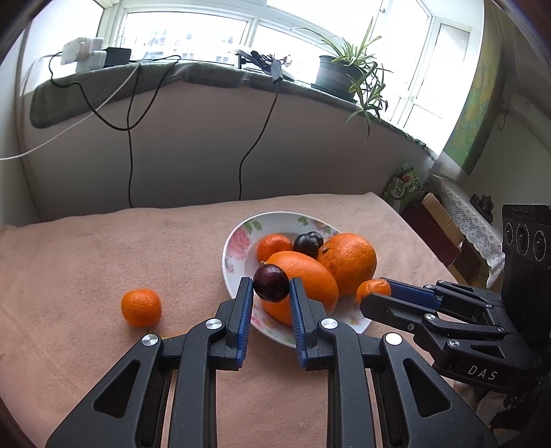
Q1. Looking at this photo, what's the depth of the pink cloth?
1: 88 millimeters 2: 181 millimeters
A1. 2

Q2. Which object lies further away from the lens, the dark purple plum or the potted plant?
1: the dark purple plum 2: the potted plant
A2. 2

Q3. What depth would a depth sensor at the camera report for the loose mandarin?
1: 768 millimeters 2: 434 millimeters 3: 139 millimeters 4: 245 millimeters
A3. 3

Q4. So how far is the floral plate seen at (237, 241) from the pink cloth seen at (103, 258)?
1: 289 millimeters 2: 160 millimeters 3: 49 millimeters 4: 88 millimeters
A4. 2

